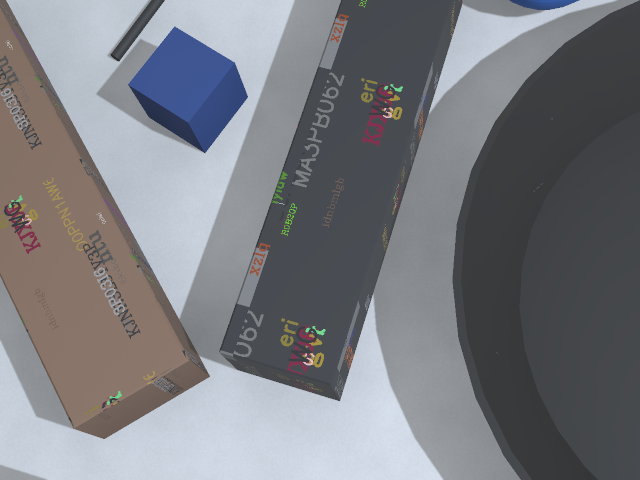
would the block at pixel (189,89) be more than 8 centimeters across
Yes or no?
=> no
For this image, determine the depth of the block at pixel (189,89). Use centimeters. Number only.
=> 38.5
